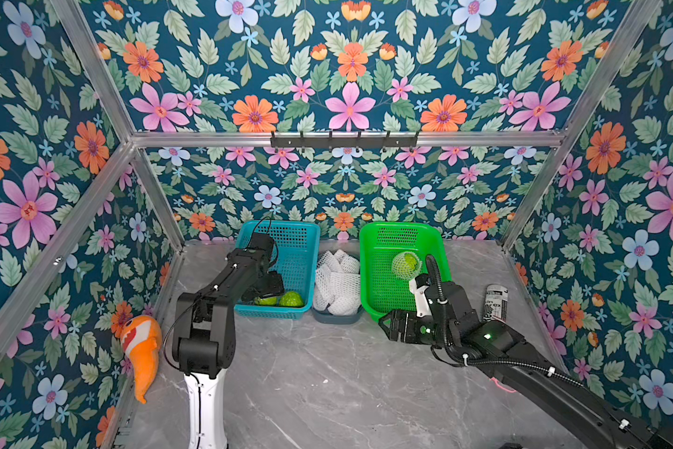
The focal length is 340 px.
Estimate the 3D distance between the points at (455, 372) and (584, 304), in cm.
38.5
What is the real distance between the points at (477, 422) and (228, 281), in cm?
68.6
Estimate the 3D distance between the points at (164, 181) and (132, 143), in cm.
14.6
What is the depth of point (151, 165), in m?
1.025
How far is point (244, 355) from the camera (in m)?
0.960
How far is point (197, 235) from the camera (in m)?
1.245
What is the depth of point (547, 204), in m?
1.055
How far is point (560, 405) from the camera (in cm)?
46.3
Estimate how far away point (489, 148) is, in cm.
99.3
